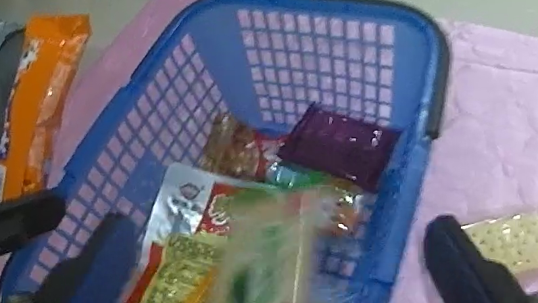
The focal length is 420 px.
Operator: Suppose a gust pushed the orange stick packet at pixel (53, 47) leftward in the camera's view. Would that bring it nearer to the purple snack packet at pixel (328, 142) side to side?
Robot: no
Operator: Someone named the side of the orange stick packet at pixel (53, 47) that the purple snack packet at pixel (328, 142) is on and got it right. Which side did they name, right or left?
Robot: right
